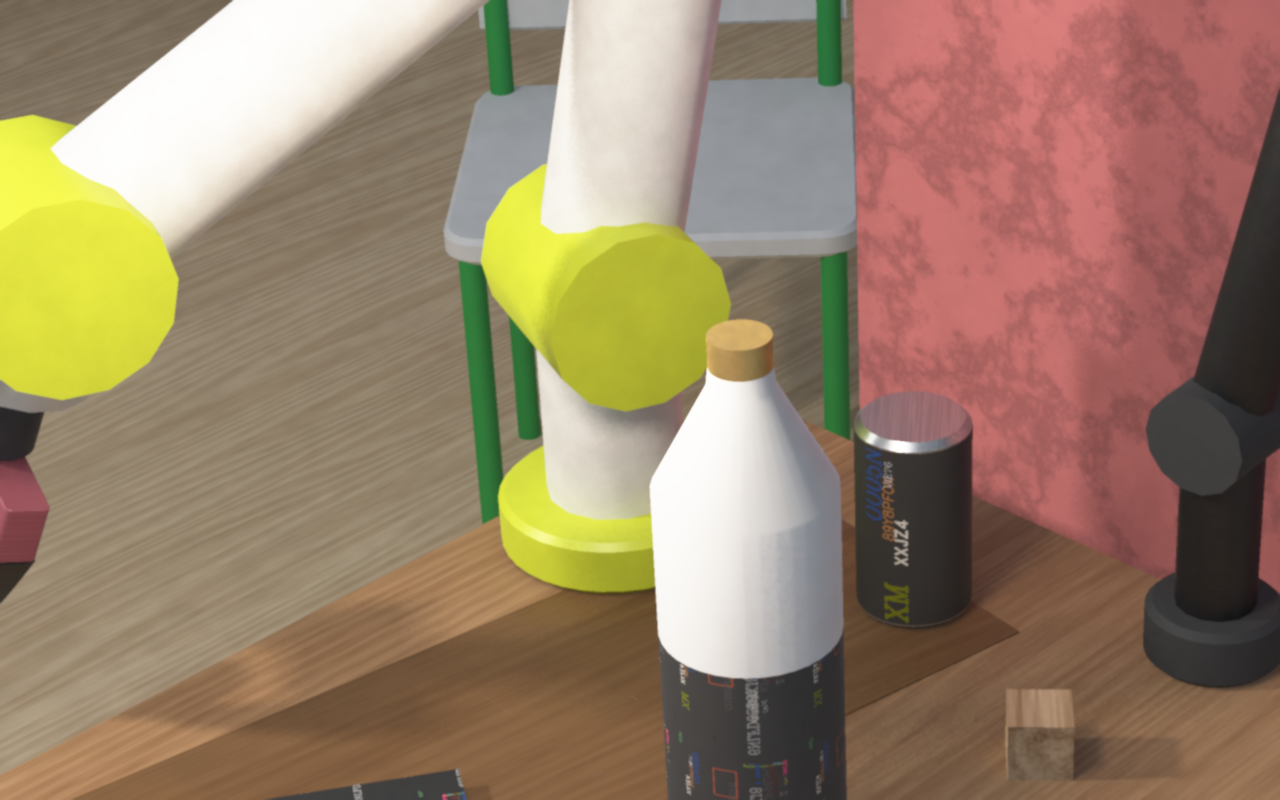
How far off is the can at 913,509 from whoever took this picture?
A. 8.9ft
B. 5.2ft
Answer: B.
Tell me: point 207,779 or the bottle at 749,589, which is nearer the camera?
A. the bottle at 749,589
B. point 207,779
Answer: A.
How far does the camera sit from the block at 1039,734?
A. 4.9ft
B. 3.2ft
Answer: A.
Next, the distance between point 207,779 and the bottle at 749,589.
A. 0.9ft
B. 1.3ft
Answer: B.
